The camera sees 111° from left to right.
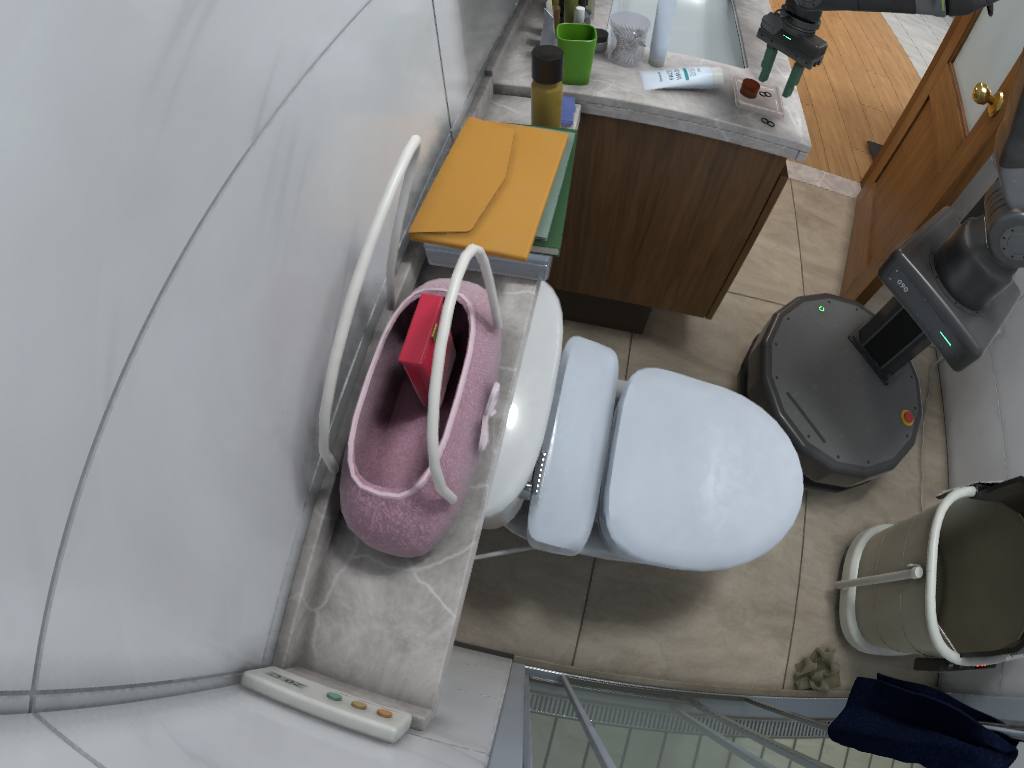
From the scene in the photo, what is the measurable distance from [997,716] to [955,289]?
3.779ft

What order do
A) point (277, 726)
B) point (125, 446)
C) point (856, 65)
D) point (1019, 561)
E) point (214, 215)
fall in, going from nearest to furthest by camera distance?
1. point (125, 446)
2. point (214, 215)
3. point (277, 726)
4. point (1019, 561)
5. point (856, 65)

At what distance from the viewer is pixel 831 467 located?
114.8 centimetres

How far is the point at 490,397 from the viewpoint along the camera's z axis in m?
0.539

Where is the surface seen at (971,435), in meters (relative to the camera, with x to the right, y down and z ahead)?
(1.502, 0.168, 1.266)

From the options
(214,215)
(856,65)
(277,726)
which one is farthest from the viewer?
(856,65)

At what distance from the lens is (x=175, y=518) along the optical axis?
308mm

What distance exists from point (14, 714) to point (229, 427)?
0.261 meters

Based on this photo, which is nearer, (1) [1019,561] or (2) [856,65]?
(1) [1019,561]

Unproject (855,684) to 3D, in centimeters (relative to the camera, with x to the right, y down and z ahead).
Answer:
(51.5, 45.1, 58.7)

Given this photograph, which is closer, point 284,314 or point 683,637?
point 284,314

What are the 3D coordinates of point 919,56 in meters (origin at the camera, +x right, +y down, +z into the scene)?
(2.914, -2.342, 2.467)

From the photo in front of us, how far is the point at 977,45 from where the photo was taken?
2.832 ft

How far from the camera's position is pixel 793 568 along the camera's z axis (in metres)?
1.282

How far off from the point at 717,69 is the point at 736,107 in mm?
79

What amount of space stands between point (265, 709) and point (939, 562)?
1.703m

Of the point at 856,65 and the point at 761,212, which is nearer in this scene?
the point at 761,212

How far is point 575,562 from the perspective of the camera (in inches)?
52.05

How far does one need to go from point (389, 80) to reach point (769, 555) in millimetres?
1420

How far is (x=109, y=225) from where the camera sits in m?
0.211

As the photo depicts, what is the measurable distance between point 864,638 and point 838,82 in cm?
273.9

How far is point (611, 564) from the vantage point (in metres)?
1.316

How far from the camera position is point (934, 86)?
114.9 cm
